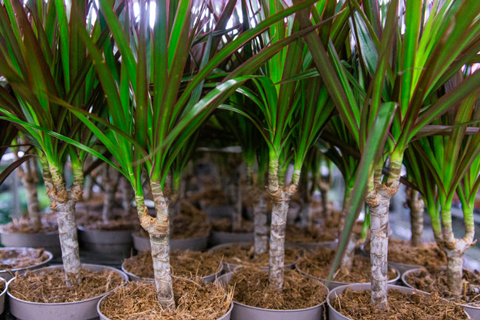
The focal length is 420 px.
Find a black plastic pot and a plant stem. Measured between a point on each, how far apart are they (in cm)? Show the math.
Black plastic pot: at (466, 307), depth ≈ 60.2 cm
Plant stem: at (159, 246), depth ≈ 56.2 cm
Difference across the image ≈ 44.4 cm
Depth difference = 60.2 − 56.2 = 4.0 cm
Distance = √(difference across the image² + depth difference²) = √(44.4² + 4.0²) = 44.6 cm
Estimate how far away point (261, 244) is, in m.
0.850
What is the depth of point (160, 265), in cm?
56.8
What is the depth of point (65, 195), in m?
0.629
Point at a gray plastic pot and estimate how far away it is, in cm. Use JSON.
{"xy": [139, 279], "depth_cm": 69.8}
